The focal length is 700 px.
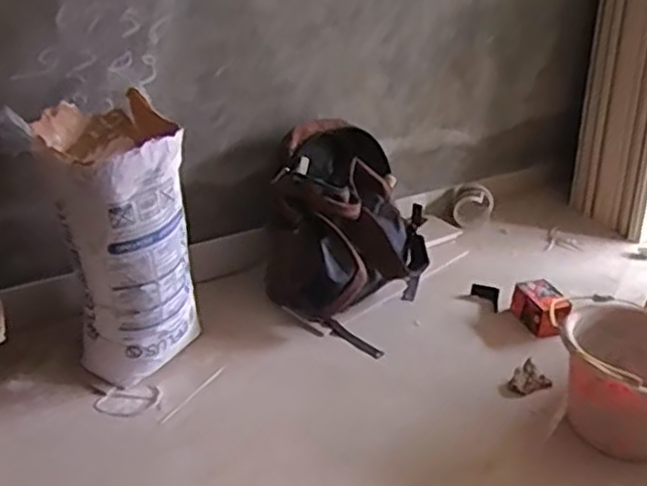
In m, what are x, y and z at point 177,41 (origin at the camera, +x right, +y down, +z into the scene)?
(-0.316, -0.437, 1.516)

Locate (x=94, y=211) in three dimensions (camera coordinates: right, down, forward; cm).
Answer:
(-39.7, -5.5, 120.5)

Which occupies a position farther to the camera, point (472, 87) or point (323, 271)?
point (472, 87)

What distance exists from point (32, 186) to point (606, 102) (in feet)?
6.02

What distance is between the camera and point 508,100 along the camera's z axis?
7.482 ft

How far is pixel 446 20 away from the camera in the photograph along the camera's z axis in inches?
78.02

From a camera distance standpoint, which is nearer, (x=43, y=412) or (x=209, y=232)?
(x=43, y=412)

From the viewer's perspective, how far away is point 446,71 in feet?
6.75

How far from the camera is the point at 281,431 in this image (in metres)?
1.31

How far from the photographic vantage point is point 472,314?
1784mm

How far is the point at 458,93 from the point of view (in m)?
2.12

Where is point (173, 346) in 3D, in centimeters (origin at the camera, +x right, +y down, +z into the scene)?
(-31.5, 21.8, 146.9)

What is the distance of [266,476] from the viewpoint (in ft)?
3.98

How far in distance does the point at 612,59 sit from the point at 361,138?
1.03 m

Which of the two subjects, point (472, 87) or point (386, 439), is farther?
point (472, 87)

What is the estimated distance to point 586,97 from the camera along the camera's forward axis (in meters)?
2.41

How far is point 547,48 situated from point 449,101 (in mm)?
433

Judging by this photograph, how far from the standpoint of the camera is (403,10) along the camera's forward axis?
1853mm

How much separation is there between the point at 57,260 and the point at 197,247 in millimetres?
341

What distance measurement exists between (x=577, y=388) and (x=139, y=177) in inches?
35.63

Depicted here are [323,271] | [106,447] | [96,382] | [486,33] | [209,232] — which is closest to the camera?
[106,447]

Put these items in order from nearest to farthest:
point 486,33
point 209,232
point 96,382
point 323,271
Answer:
point 96,382, point 323,271, point 209,232, point 486,33

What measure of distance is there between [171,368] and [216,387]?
0.11m
